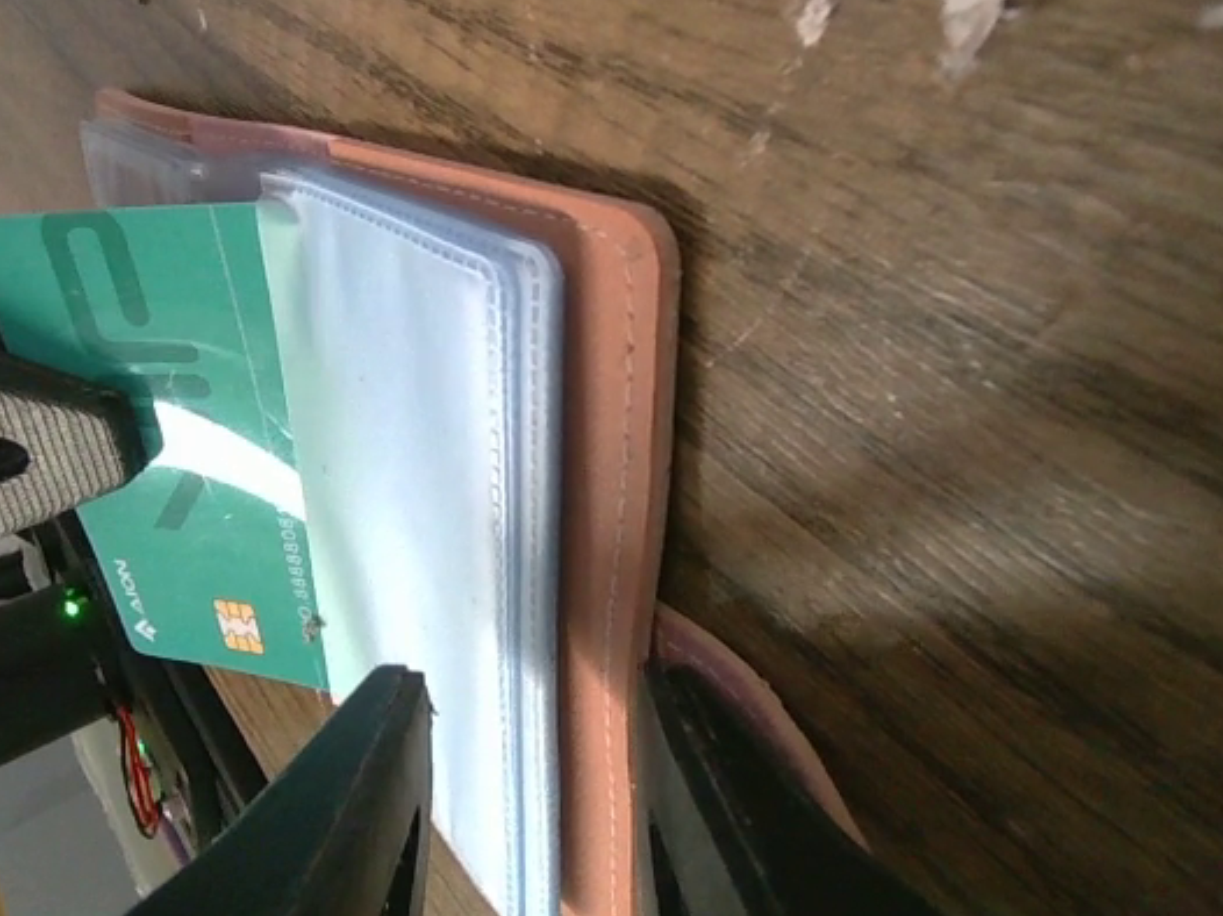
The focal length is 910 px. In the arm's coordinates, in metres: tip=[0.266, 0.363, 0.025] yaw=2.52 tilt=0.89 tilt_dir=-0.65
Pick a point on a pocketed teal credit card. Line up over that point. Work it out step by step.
Pocketed teal credit card: pixel (145, 303)
Where the gripper would land: (586, 688)
Gap right in the image ~ -0.076 m
Gap up in the image ~ 0.029 m
Image right, in the arm's axes = (cos(yaw), sin(yaw)) = (cos(2.52), sin(2.52)) = (-0.813, 0.582)
Image up, in the arm's axes = (-sin(yaw), cos(yaw)) = (-0.582, -0.813)
Move = gap right * image right + gap up * image up = -0.076 * (-0.813, 0.582) + 0.029 * (-0.582, -0.813) = (0.045, -0.068) m
Goal = tip + move = (0.266, 0.363) + (0.045, -0.068) = (0.311, 0.295) m
Length of the move = sqrt(0.045**2 + (-0.068)**2) = 0.082 m
Lined up already (within 0.02 m)? 0.082 >= 0.02, so no
